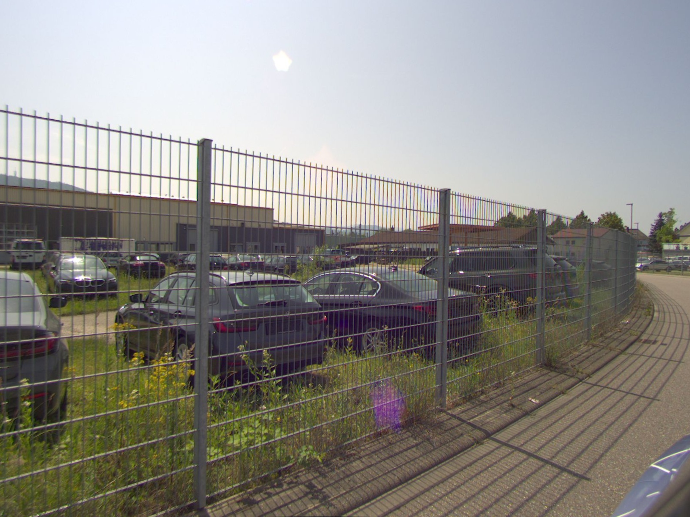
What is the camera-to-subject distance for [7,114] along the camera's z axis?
1768 mm

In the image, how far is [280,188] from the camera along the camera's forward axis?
280 cm

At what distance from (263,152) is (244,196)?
0.35 meters

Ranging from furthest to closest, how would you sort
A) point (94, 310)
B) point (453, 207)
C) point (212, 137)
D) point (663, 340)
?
point (94, 310) → point (663, 340) → point (453, 207) → point (212, 137)

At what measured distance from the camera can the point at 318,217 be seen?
10.1ft

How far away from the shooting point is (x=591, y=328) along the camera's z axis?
7824mm

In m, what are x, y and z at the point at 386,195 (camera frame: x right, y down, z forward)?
(0.33, -0.50, 3.54)

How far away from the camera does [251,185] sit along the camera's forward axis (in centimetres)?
267

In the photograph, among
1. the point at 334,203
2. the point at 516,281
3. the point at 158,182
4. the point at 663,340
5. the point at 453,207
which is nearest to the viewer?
the point at 158,182

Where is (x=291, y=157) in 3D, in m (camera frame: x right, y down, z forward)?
(-0.36, -0.65, 2.84)

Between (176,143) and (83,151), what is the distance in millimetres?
478

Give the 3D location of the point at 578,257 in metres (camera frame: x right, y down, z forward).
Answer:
(3.76, -0.02, 7.15)

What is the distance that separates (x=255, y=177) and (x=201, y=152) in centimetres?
47

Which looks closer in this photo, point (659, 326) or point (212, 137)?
point (212, 137)

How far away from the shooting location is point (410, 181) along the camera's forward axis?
369 centimetres

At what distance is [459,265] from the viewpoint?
442 cm

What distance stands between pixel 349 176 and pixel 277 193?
718 mm

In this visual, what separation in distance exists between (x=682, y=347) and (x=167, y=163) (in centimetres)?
883

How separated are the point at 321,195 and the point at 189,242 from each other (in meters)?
58.4

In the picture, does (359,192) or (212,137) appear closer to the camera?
(212,137)

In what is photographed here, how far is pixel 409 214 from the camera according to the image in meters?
3.75

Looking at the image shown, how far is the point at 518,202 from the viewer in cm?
531
